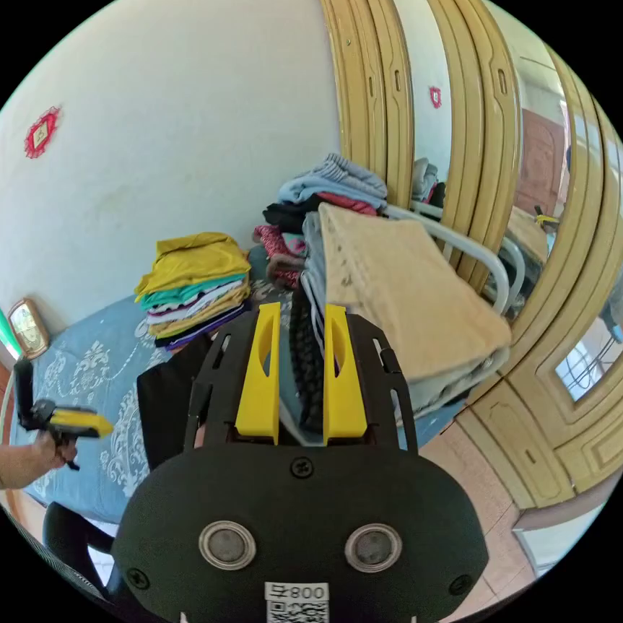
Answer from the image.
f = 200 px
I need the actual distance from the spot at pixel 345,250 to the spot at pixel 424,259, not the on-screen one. 13.8cm
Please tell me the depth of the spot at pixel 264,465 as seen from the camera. 4.4cm
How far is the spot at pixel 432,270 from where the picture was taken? 27.5cm
